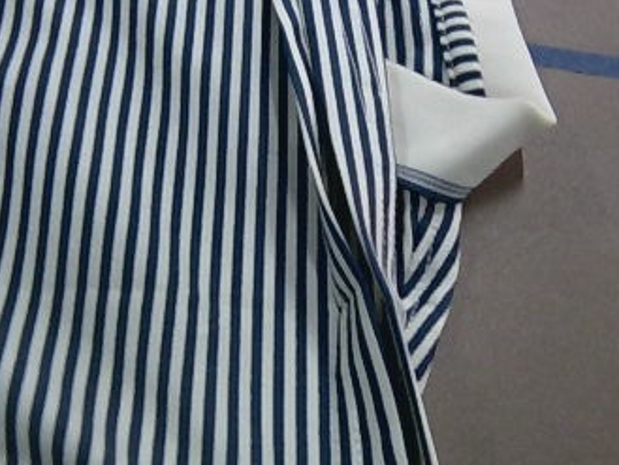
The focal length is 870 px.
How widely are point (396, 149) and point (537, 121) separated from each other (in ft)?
0.15

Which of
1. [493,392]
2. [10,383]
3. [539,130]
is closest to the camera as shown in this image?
[10,383]

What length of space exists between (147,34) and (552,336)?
0.531ft

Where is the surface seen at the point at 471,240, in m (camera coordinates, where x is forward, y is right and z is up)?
(0.275, 0.051, -0.002)

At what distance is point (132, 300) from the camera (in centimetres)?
24.4

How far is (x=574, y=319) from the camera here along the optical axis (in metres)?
0.26

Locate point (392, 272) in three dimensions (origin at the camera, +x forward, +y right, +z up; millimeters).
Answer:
(254, 24, -12)

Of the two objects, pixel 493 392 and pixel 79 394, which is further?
pixel 493 392

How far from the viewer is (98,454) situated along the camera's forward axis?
22.0 cm

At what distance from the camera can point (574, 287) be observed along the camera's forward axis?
26.9cm

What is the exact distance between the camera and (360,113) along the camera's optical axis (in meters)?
0.27

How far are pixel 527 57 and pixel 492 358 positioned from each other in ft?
0.36

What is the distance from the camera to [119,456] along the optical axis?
221 millimetres

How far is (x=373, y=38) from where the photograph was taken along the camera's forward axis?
0.29 m

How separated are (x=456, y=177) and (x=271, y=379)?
8.5 centimetres

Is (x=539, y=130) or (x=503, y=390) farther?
(x=539, y=130)

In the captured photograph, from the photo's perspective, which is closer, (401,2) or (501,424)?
(501,424)

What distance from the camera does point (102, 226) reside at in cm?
25.3

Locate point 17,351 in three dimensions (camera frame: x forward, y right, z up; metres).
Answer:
(0.234, -0.079, -0.032)

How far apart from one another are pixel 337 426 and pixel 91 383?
67mm

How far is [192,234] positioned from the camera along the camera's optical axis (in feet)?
0.85

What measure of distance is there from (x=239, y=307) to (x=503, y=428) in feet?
0.27

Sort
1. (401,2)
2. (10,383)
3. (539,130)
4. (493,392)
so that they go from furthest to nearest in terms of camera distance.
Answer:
(401,2)
(539,130)
(493,392)
(10,383)
